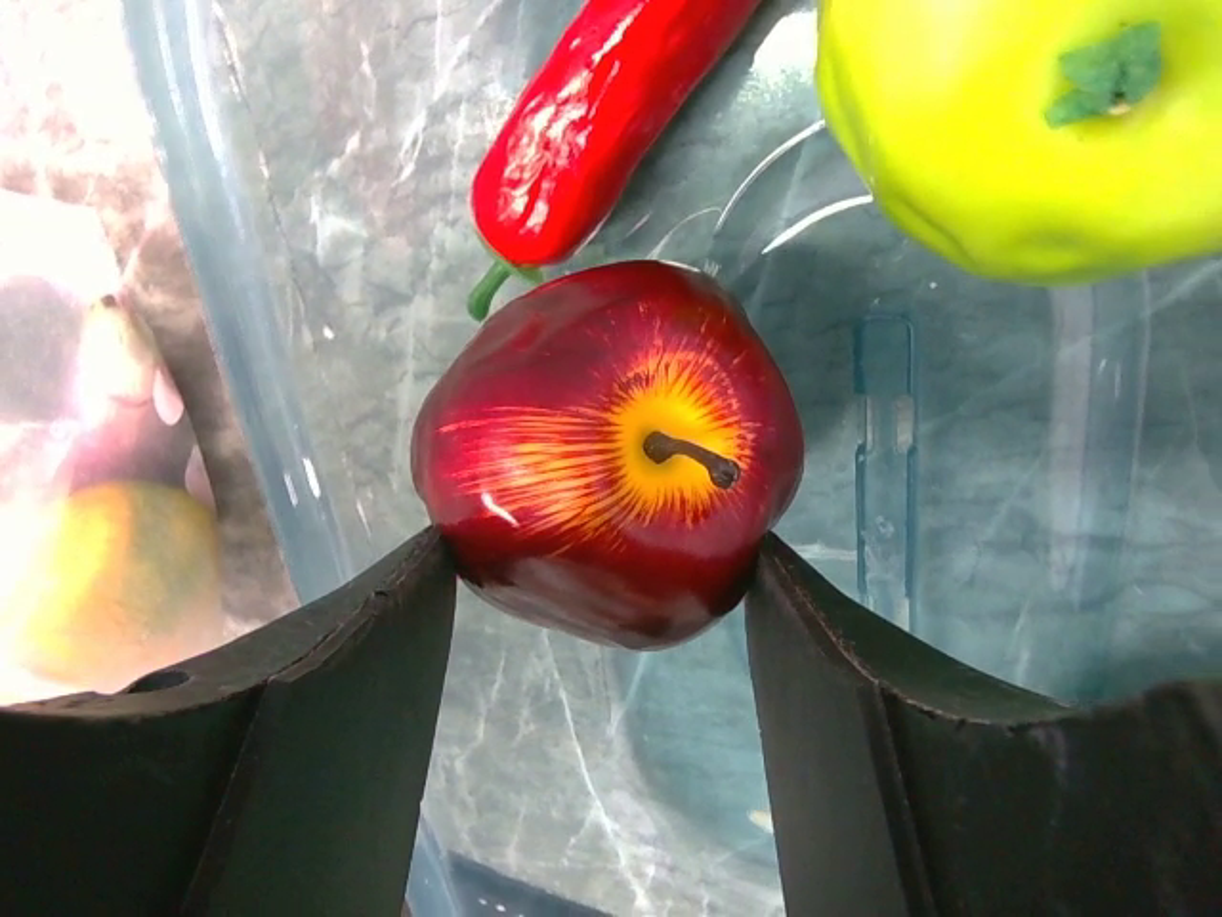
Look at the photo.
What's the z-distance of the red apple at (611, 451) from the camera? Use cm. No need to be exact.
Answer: 12 centimetres
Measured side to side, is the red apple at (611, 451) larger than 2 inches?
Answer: yes
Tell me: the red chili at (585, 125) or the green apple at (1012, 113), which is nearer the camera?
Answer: the green apple
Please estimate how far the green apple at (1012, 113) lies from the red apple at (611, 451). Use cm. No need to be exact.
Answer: 7 centimetres
